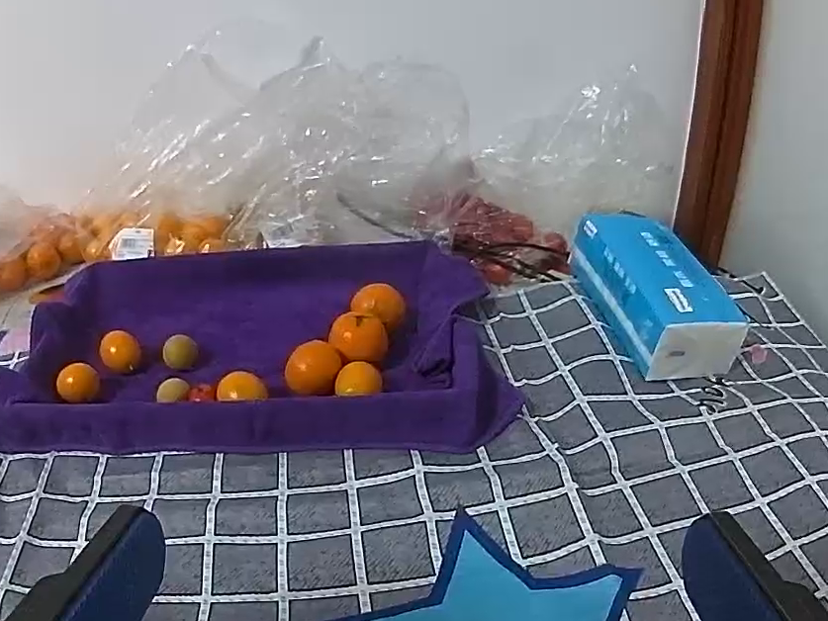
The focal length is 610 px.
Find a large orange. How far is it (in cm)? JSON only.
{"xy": [360, 337], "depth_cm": 42.9}
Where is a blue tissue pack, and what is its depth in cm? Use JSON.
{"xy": [673, 319], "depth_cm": 40.6}
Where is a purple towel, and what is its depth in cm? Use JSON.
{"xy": [250, 306], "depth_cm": 51.9}
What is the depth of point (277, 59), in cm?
58.1
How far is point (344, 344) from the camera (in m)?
0.429
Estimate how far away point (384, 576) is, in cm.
31.0
